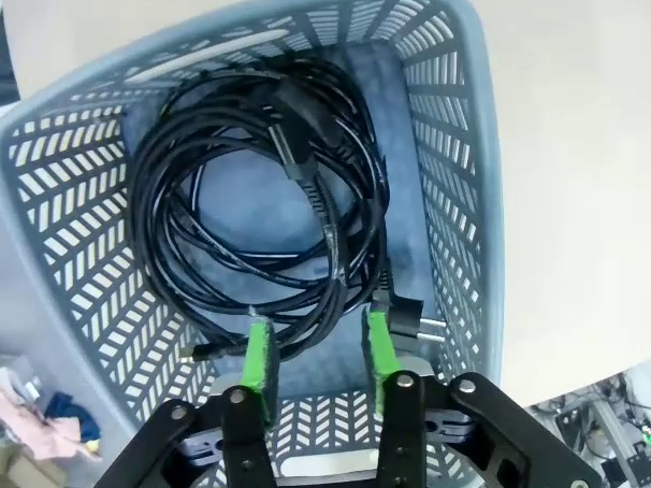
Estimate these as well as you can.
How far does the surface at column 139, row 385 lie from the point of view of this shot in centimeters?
22.5

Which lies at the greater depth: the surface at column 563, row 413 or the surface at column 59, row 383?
surface at column 59, row 383

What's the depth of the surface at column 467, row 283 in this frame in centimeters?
19.2

